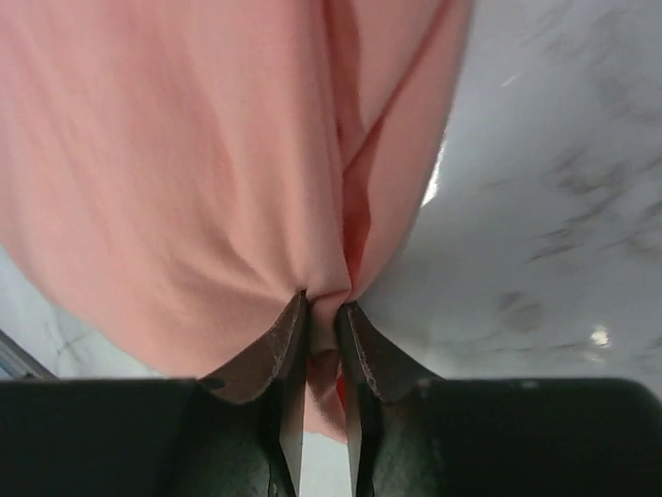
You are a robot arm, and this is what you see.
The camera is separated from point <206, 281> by 164 millimeters.
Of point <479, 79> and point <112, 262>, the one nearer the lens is point <479, 79>.
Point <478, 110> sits 101 millimeters from the camera.
